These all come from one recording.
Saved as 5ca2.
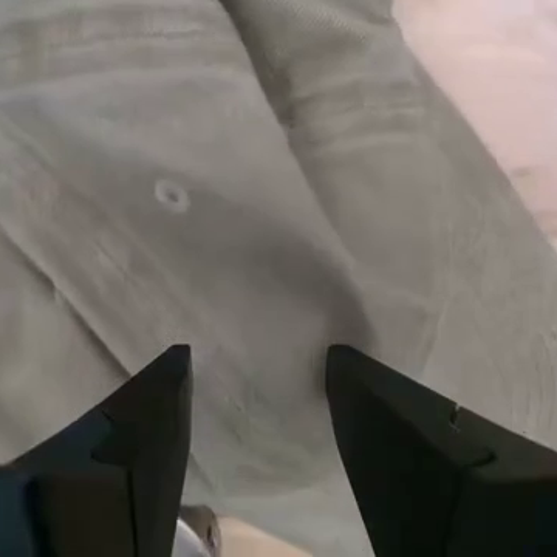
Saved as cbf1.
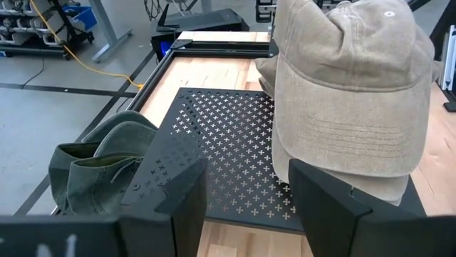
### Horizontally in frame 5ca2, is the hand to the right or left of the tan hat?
right

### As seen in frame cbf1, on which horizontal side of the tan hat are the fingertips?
left

